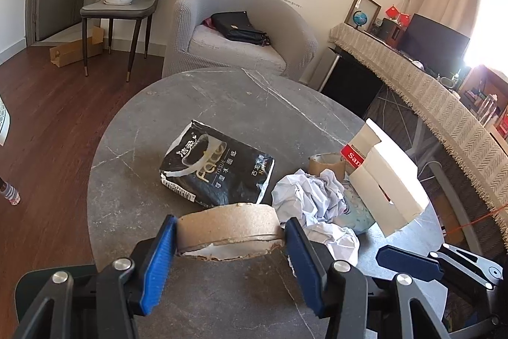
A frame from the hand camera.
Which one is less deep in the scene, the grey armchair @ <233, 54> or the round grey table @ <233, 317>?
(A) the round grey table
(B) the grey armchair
(A) the round grey table

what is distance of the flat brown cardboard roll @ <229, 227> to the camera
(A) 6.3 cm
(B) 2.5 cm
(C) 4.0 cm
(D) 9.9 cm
(D) 9.9 cm

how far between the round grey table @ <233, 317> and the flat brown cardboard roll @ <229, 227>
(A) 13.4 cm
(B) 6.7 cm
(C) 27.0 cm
(B) 6.7 cm

